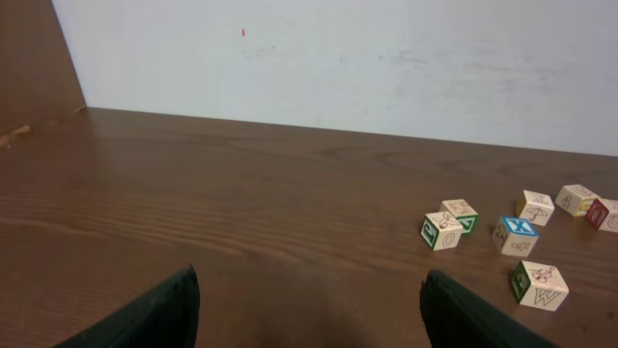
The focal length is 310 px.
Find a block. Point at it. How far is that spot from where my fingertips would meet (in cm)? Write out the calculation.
Where the fingertips would meet: pixel (307, 285), depth: about 9.5 cm
Block: pixel (537, 281), depth: about 27.4 cm
Forward = object depth - fingertip depth = 27.4 - 9.5 = 17.9 cm
Right of the fingertips: about 20.1 cm
Down from the fingertips: about 6.1 cm
Distance = sqrt(forward^2 + right^2 + down^2) = sqrt(17.9^2 + 20.1^2 + 6.1^2) = 27.6 cm
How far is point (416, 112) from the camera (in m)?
0.575
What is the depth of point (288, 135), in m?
0.577
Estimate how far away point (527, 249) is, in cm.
33.4
